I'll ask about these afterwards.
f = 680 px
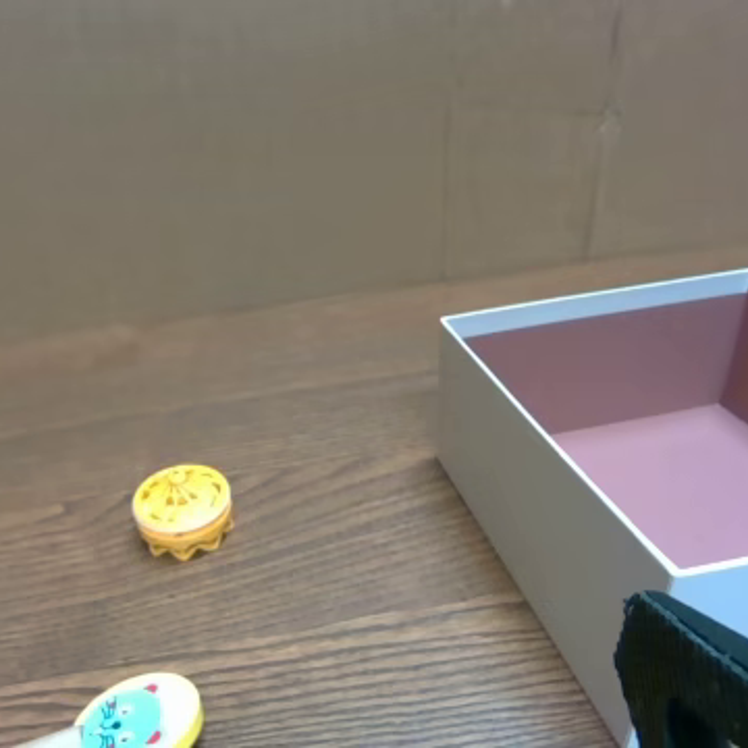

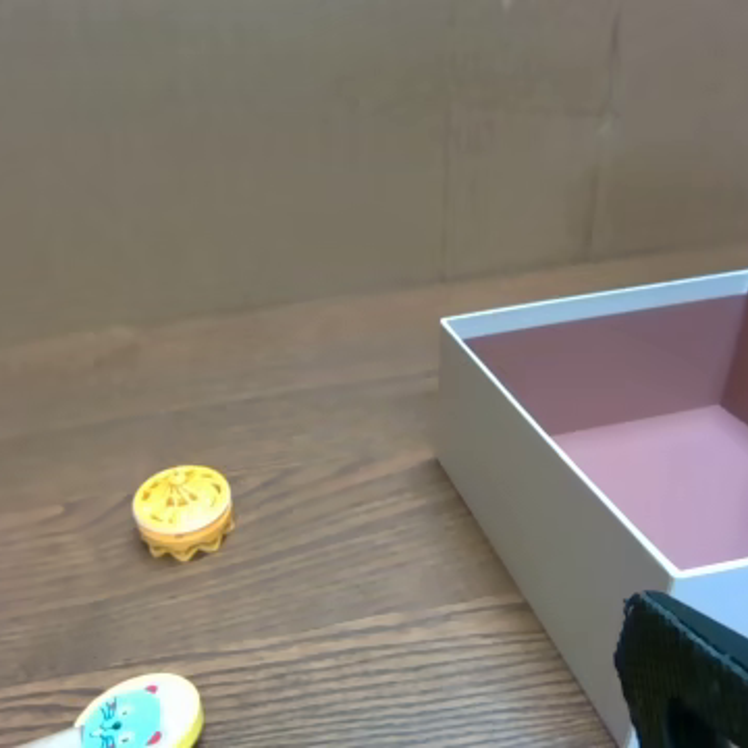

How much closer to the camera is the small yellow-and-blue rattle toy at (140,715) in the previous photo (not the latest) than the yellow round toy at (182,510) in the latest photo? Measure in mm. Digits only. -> 91
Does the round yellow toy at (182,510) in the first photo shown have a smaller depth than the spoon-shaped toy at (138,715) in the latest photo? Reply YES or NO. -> NO.
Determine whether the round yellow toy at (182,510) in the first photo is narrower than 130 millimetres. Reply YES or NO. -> YES.
